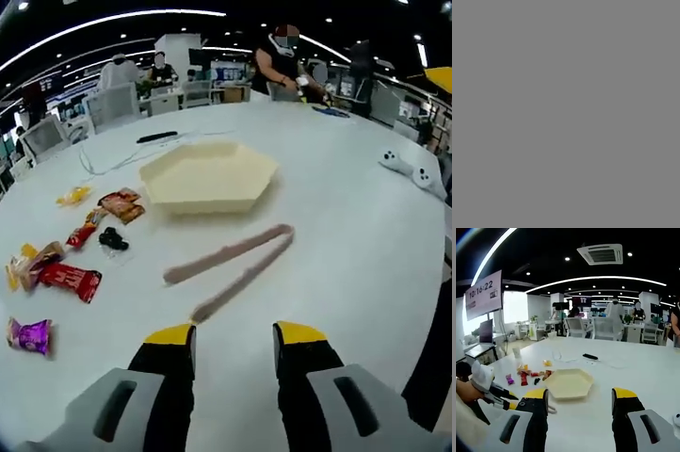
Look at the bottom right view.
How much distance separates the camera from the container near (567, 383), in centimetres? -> The container near (567, 383) sits about 43 centimetres away.
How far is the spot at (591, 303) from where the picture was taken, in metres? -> Roughly 2.92 metres.
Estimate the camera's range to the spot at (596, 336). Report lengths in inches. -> The spot at (596, 336) sits about 76 inches away.
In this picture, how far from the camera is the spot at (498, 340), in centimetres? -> The depth is 199 centimetres.
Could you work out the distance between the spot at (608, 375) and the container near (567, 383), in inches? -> I get 9 inches.
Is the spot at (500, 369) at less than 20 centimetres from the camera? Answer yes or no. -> no
